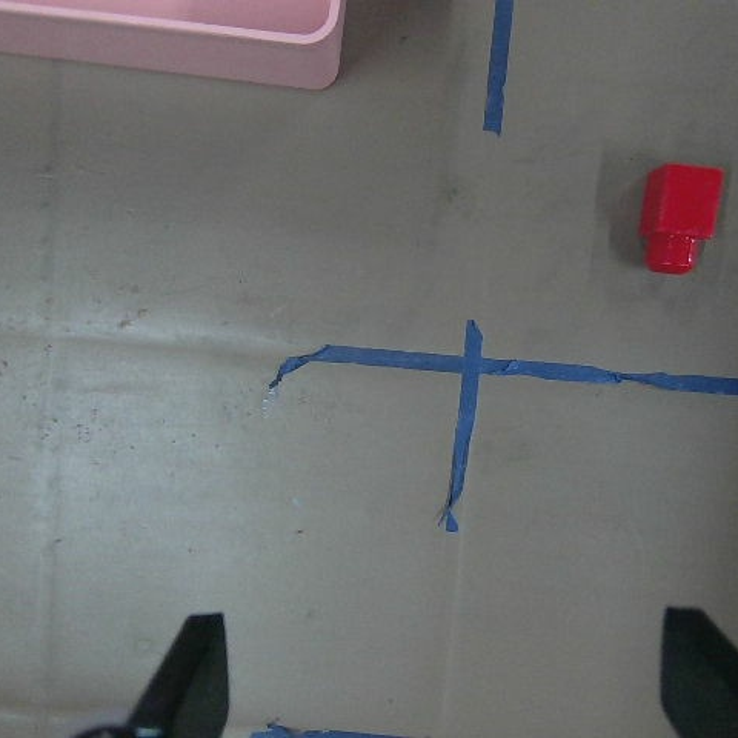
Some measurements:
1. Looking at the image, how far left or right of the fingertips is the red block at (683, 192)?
right: 14.5 cm
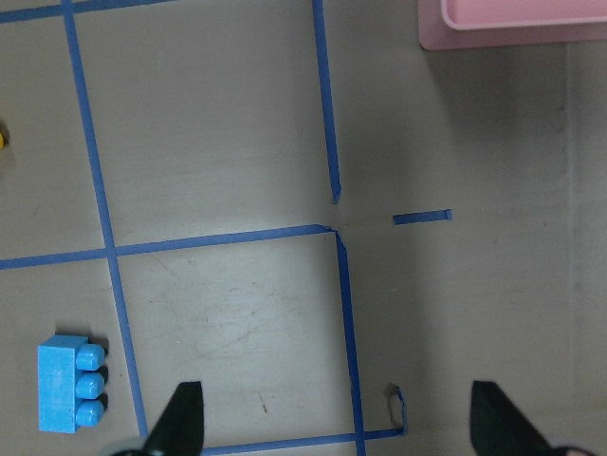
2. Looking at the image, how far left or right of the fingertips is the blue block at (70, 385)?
left: 25.6 cm
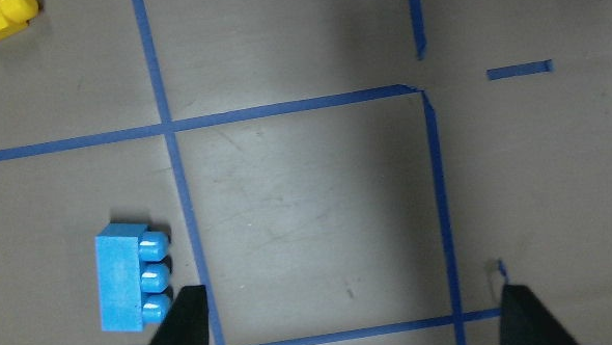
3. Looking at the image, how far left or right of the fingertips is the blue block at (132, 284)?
left: 18.5 cm
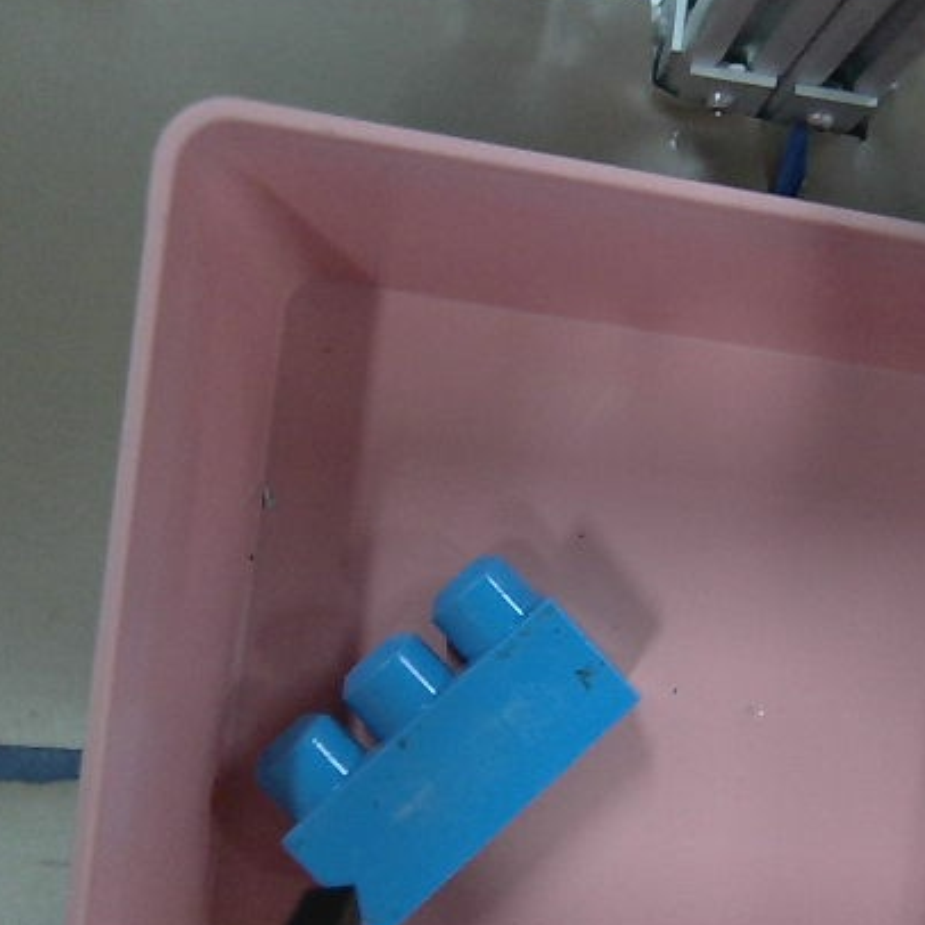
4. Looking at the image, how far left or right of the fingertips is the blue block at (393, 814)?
left: 7.2 cm
